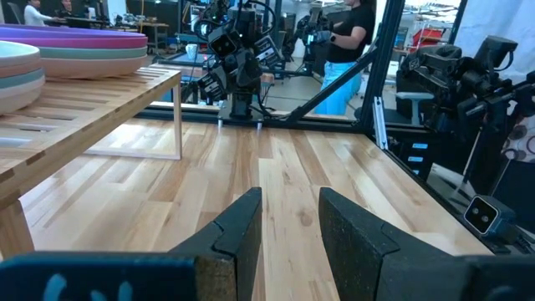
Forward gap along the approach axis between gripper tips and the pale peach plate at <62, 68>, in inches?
8.7 inches

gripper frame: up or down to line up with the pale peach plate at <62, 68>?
up

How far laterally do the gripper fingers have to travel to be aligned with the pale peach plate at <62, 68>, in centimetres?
24.6 centimetres left

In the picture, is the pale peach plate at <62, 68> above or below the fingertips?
above

